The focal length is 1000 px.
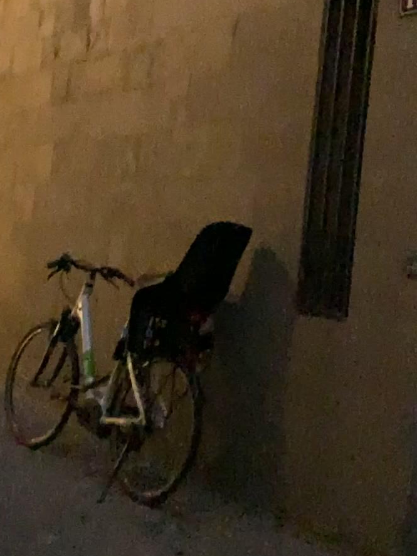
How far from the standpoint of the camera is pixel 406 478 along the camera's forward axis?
3793 mm

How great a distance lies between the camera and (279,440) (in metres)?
4.56

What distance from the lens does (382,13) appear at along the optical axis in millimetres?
4046

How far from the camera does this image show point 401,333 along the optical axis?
3841 mm

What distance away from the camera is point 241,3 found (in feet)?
16.1

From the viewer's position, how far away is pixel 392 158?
3956 millimetres

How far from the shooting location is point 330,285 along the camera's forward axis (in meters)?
4.36

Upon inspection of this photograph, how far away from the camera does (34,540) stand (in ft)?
13.2

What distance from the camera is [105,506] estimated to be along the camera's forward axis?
448 centimetres
